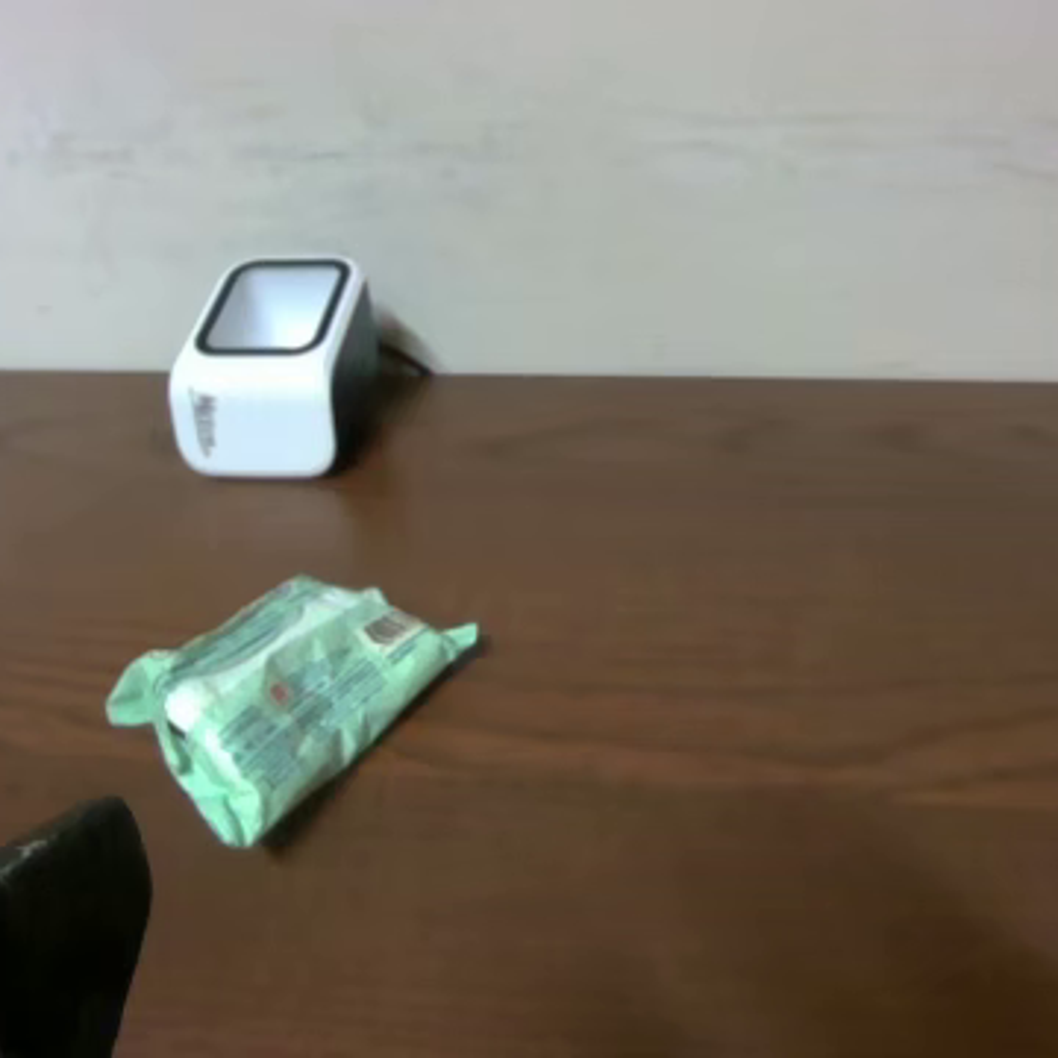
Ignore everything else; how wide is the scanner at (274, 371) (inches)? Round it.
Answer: 4
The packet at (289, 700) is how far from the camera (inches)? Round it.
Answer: 12
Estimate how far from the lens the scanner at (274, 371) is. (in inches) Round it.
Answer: 19
